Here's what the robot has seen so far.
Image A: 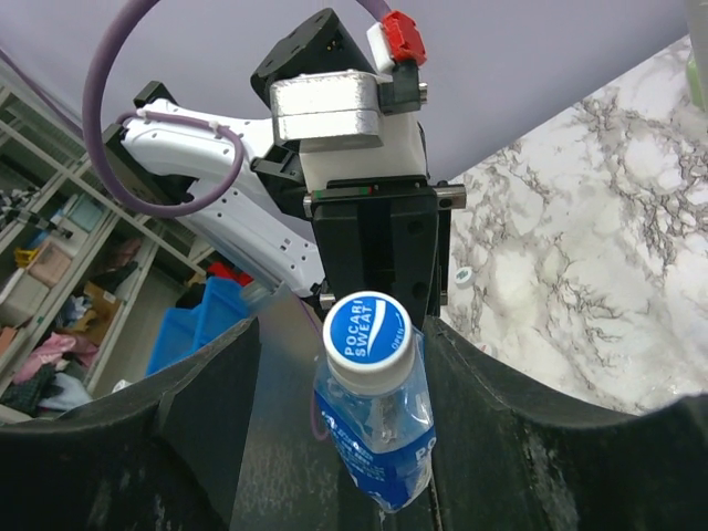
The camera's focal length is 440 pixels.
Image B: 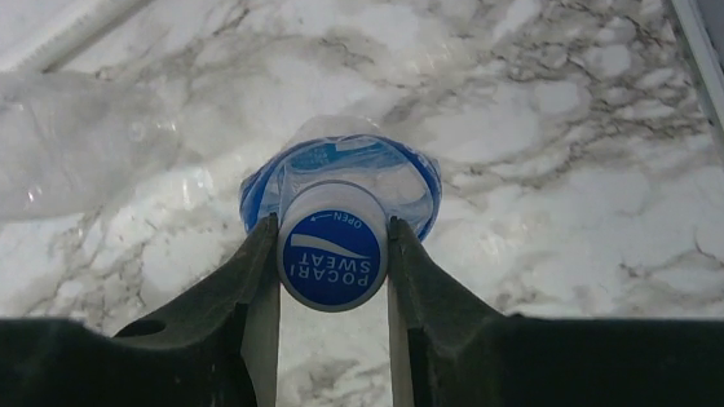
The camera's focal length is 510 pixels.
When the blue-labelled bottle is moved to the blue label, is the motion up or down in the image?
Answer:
down
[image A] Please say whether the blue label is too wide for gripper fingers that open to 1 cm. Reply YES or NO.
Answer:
YES
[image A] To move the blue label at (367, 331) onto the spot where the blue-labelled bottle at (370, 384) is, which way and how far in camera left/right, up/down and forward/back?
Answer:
0 cm right / 2 cm down / 0 cm forward
